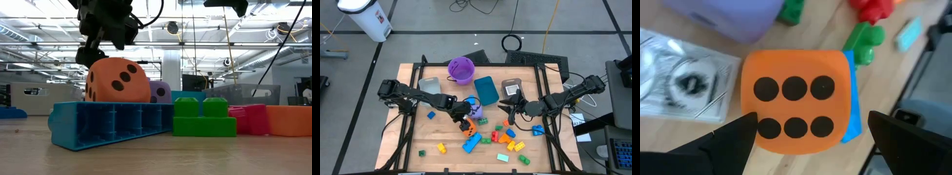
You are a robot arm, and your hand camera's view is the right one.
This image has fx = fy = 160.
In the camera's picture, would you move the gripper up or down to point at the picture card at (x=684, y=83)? up
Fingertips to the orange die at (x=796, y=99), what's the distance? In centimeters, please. 1.6 cm
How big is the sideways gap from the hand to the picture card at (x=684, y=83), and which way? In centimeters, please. 10.6 cm to the left
